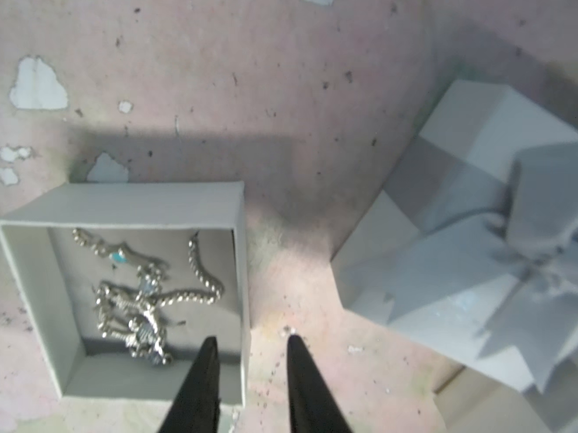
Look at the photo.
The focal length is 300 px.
<question>Find the left/right offset of the lift-off lid at (x=503, y=254) relative to the tips of the gripper. [cm]</question>
<answer>Right: 7.6 cm</answer>
<question>What is the remaining forward travel for the fingers to reach the lift-off lid at (x=503, y=254)? [cm]</question>
<answer>About 0.7 cm</answer>
<question>Where does the lift-off lid at (x=503, y=254) lie vertically with respect to the gripper's line of approach, according to the wrist camera? [cm]</question>
<answer>Up: 3.0 cm</answer>
